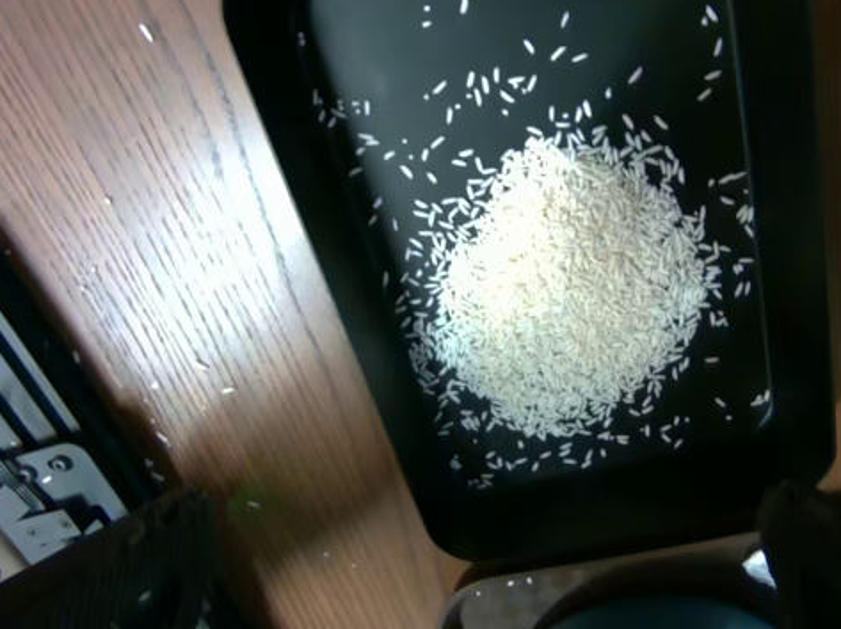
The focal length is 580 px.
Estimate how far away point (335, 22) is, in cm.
22.3
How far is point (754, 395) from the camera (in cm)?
28.4
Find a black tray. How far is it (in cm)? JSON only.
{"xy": [660, 493], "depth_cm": 28.9}
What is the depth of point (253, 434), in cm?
30.5
